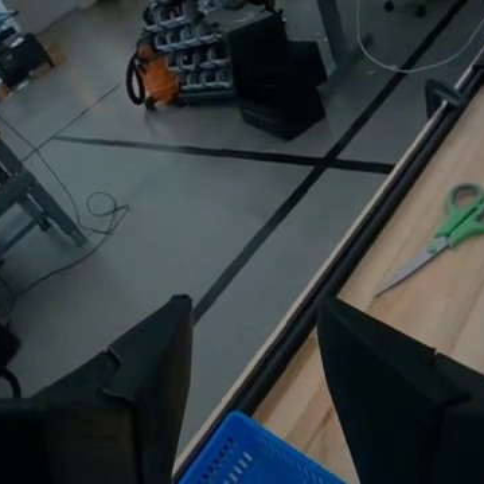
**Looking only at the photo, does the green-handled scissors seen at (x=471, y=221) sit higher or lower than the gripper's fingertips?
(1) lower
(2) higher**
2

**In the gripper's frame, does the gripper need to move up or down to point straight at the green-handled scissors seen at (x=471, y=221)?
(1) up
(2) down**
2

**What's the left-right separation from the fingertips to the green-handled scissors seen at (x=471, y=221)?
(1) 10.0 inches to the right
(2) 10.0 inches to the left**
1

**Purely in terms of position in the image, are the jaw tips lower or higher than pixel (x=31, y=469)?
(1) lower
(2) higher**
2

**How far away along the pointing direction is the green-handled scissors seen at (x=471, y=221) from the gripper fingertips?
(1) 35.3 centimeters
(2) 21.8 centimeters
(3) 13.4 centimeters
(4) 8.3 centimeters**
1

